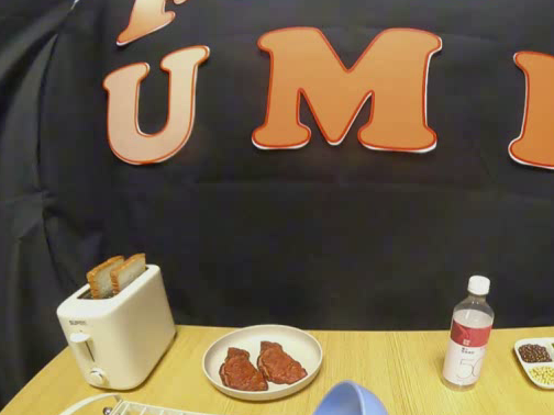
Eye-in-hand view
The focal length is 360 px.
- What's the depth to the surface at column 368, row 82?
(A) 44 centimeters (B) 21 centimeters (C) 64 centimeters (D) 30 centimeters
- C
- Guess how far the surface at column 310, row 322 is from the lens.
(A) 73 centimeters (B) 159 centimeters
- A
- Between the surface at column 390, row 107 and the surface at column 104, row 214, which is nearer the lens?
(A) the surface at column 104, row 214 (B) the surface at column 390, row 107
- B
